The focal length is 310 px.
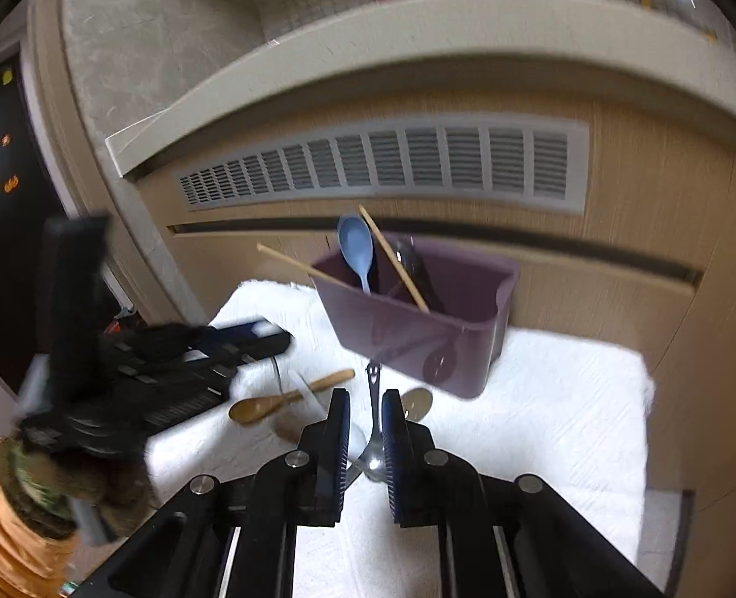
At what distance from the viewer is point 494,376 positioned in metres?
0.297

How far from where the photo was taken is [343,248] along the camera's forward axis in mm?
324

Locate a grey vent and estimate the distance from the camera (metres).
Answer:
[392, 166], 0.275 metres

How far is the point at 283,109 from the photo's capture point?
278 mm

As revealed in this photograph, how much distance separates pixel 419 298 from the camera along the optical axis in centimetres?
27.7

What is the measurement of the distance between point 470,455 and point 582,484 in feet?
0.367

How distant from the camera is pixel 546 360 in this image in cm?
29.5

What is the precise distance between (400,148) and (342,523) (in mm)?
331

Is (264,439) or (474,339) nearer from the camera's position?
(474,339)

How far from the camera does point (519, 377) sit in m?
0.288

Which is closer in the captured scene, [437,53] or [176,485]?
[437,53]

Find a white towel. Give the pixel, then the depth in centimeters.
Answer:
(544, 419), 24.5 centimeters

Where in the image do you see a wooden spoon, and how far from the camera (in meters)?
[285,396], 0.321 meters

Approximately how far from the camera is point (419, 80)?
208 millimetres

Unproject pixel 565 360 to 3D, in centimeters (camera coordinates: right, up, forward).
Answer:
(21.8, -6.5, 28.8)

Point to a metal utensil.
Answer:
[375,414]

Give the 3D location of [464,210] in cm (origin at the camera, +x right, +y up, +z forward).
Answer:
(8.9, 8.2, 27.0)

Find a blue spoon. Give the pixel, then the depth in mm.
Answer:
(357, 249), 326 mm

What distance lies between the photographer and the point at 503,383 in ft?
0.946

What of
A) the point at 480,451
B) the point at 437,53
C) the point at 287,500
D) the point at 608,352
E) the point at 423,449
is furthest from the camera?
the point at 608,352

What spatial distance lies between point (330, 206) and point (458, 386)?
233mm

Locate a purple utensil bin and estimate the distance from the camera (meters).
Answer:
(417,328), 0.248 meters

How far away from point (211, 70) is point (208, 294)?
61.7 cm
